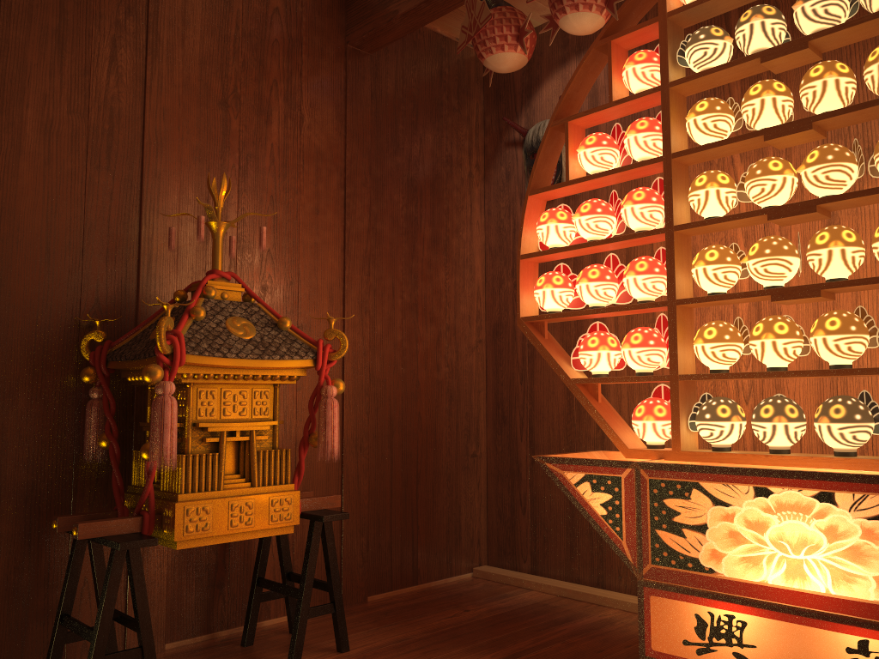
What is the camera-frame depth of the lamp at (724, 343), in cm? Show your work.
Edges: (692, 346), (747, 346)
True size parallel to the image plane ≈ 15.6 cm
Apparent size = 747 - 692 = 55 px
Focal length ≈ 760 px
Distance = focal length · true size / apparent size = 760 · 15.6 / 55 = 215.6 cm
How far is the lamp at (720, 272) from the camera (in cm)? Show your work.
Edges: (691, 269), (742, 269)
True size parallel to the image plane ≈ 14.8 cm
Apparent size = 742 - 691 = 51 px
Distance = focal length · true size / apparent size = 760 · 14.8 / 51 = 220.5 cm
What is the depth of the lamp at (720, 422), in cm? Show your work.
Edges: (695, 402), (739, 439)
True size parallel to the image plane ≈ 16.2 cm
Apparent size = √((739 - 695)² + (439 - 402)²) = 57 px
Distance = focal length · true size / apparent size = 760 · 16.2 / 57 = 216.0 cm
